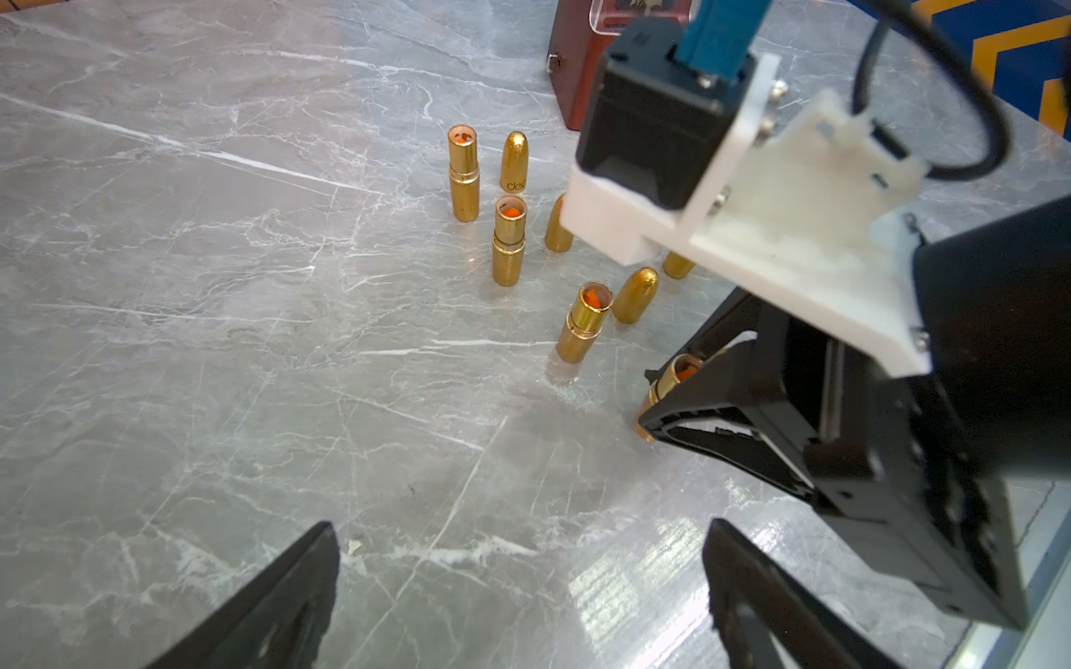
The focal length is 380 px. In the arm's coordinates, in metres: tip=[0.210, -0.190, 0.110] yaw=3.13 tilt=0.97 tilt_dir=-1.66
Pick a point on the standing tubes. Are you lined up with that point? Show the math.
Standing tubes: pixel (509, 240)
Spot straight below the gripper: (502, 541)
Error right in the image ≈ -0.002 m
Error up in the image ≈ 0.136 m
Image right, in the arm's axes = (cos(yaw), sin(yaw)) = (cos(3.13), sin(3.13)) = (-1.000, 0.012)
Image up, in the arm's axes = (-sin(yaw), cos(yaw)) = (-0.012, -1.000)
Move = error right × image right + error up × image up = -0.002 × (-1.000, 0.012) + 0.136 × (-0.012, -1.000) = (0.000, -0.136) m
Goal = tip + move = (0.210, -0.190) + (0.000, -0.136) = (0.210, -0.326) m
Distance to move = √(0.000² + (-0.136)²) = 0.136 m
Lined up (within 0.02 m)? 0.136 ≥ 0.02, so no
